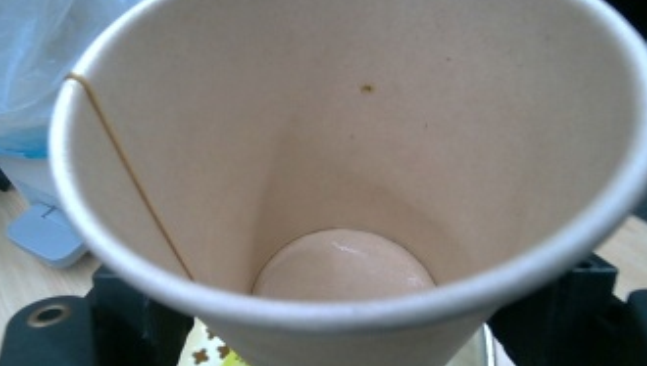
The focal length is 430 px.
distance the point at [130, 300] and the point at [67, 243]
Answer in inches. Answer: The distance is about 11.6 inches.
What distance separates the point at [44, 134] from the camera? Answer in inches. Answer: About 9.0 inches.
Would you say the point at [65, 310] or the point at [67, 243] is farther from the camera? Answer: Looks like the point at [67, 243].
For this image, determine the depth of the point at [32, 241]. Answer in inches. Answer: It's about 12.2 inches away.
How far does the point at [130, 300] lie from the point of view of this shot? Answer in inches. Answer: Approximately 2.6 inches.
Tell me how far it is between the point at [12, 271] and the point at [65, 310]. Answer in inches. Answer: Just about 13.4 inches.
